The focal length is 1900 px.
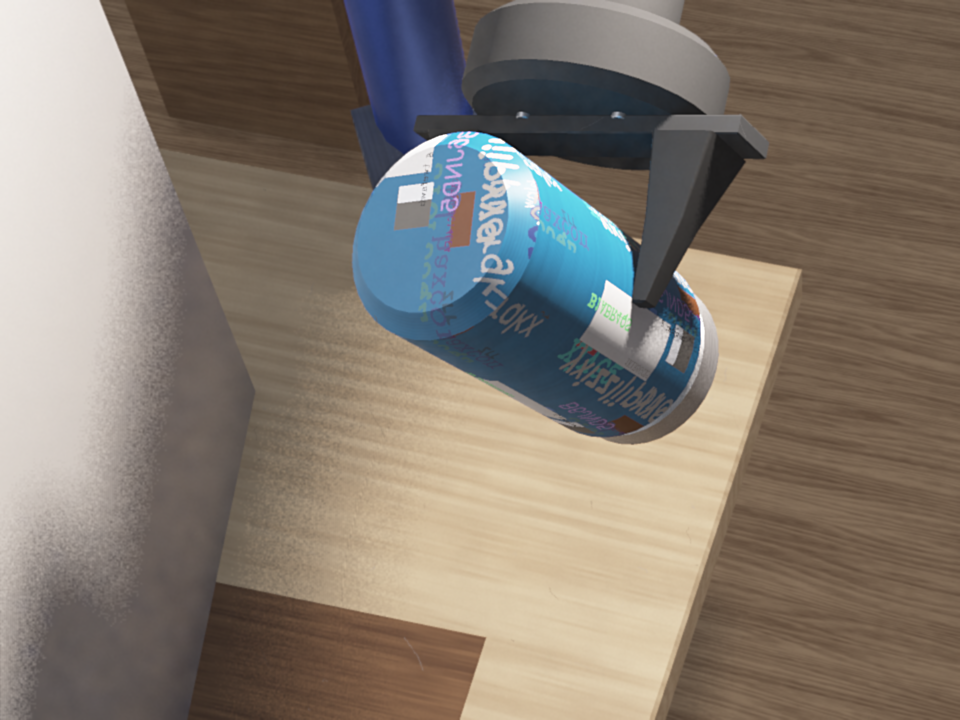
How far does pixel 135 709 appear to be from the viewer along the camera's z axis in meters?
0.846

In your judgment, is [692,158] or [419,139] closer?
[692,158]

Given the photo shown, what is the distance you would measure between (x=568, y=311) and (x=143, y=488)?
377 millimetres

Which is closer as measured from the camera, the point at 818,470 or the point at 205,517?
the point at 205,517

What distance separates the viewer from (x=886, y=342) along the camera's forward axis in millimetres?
2125

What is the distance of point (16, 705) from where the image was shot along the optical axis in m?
0.719

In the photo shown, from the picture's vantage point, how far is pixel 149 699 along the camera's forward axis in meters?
0.864

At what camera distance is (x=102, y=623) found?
80.6 centimetres

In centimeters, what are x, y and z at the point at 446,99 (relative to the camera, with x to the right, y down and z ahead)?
(-1.6, -12.5, 91.5)

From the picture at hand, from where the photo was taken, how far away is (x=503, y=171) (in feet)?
1.689

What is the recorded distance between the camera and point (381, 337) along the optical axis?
3.406 ft

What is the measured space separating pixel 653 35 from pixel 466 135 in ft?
0.215

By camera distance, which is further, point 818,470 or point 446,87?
point 818,470

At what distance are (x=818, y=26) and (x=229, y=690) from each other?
170.5cm

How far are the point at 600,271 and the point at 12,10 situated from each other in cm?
29.2

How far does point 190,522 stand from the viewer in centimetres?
92.1

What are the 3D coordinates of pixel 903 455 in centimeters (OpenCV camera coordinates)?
(45.3, 10.2, 203.7)
